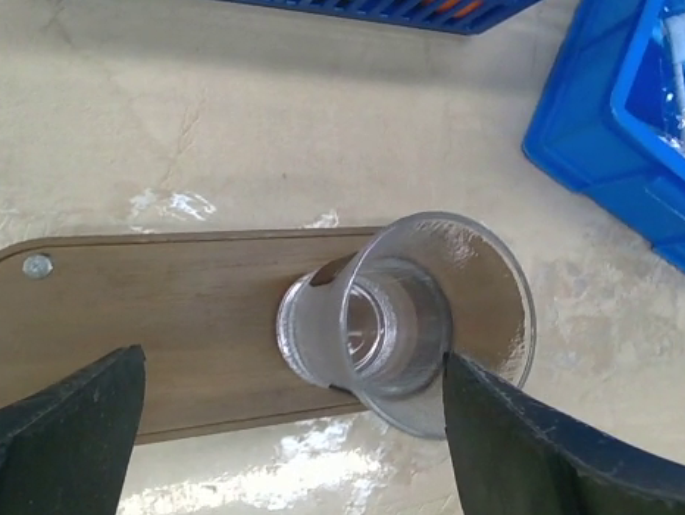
the spot at (510,470) or the tray at (137,324) farther away - the tray at (137,324)
farther from lens, the spot at (581,55) or the spot at (347,384) - the spot at (581,55)
Distance (the tray at (137,324), the spot at (673,381)) - 38.9 centimeters
3D distance between the spot at (347,384) and the spot at (122,16) - 24.0 centimeters
the spot at (122,16) z distance from camera - 31.3 centimeters
the spot at (212,347) depth value - 28.4 centimeters
the spot at (673,381) distance to camera - 43.4 centimeters
